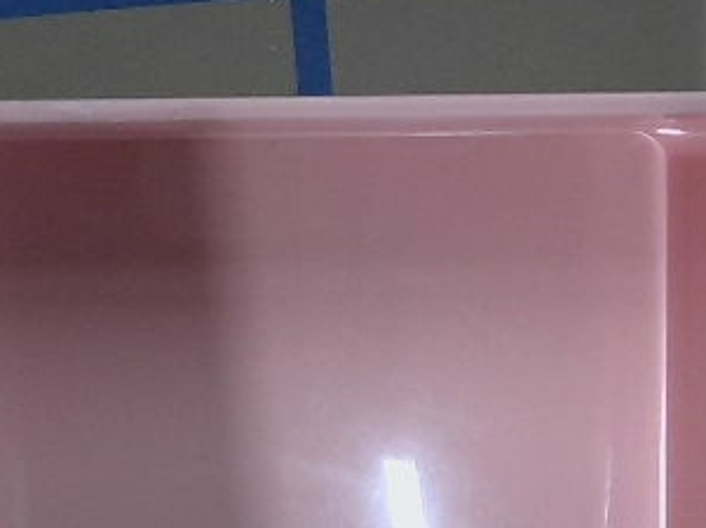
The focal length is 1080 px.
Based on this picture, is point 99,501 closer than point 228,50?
No

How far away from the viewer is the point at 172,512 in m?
0.33

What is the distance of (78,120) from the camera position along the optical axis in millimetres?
212

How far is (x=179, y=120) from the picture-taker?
21.1cm

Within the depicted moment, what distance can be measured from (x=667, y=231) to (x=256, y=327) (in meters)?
0.12

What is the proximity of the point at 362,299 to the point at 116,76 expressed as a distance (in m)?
0.10

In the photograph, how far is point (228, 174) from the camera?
1.026ft

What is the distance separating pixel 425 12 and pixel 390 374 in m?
0.10

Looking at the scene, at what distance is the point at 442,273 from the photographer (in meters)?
0.31

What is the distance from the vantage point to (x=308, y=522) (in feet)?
1.08

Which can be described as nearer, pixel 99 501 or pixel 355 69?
pixel 355 69

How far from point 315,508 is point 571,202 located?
11.6cm

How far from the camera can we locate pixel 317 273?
12.44 inches

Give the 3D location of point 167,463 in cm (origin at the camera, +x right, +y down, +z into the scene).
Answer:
(-5.4, 5.8, 32.8)

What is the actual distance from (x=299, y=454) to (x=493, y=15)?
14.0cm

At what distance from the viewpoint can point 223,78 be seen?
312 millimetres

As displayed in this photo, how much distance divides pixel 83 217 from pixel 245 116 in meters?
0.12

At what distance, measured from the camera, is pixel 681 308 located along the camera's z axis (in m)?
0.30

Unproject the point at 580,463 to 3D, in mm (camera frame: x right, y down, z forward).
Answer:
(67, 58, 321)

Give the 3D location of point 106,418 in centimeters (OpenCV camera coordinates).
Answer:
(-7.1, 4.4, 32.7)
